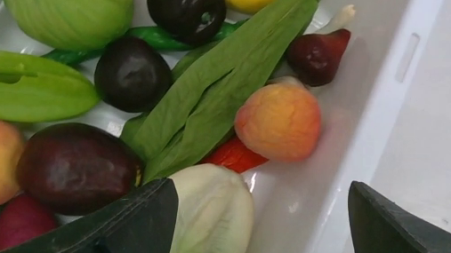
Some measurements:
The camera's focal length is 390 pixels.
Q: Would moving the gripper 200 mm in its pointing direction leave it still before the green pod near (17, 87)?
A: Nope
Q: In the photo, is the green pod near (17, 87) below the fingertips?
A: Nope
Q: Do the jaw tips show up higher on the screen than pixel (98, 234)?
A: Yep
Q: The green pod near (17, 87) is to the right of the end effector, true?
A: Nope
